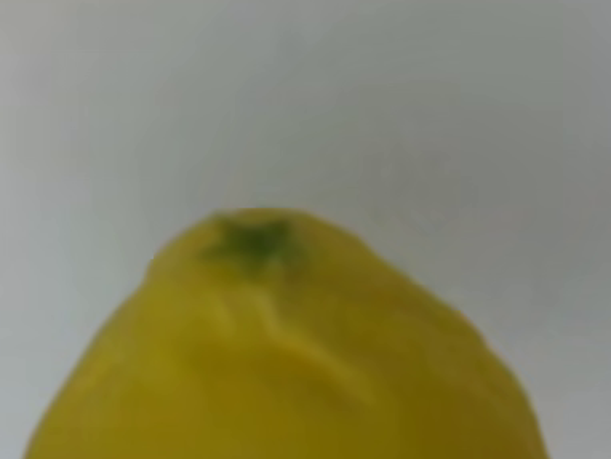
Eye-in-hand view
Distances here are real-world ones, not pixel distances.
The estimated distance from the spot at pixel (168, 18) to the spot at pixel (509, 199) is 7.9cm.
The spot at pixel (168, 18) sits 19.2cm from the camera.
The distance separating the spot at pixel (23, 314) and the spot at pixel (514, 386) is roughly 10.6cm.
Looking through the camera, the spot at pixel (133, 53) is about 19.3cm away.
